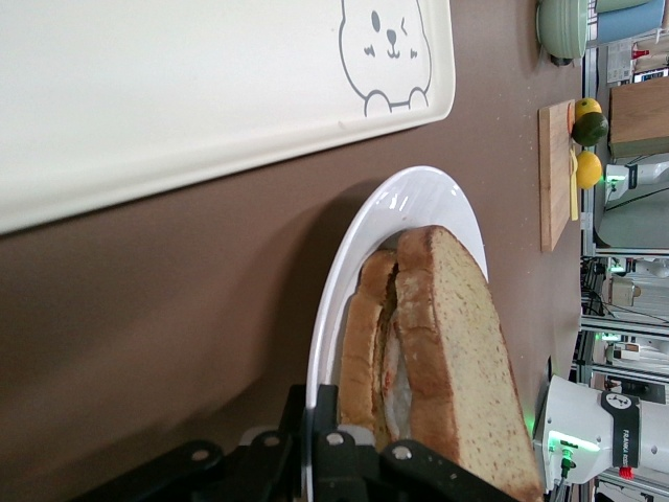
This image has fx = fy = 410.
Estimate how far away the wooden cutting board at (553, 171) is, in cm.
68.4
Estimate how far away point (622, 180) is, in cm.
211.6
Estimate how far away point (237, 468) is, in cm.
10.1
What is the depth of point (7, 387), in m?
0.096
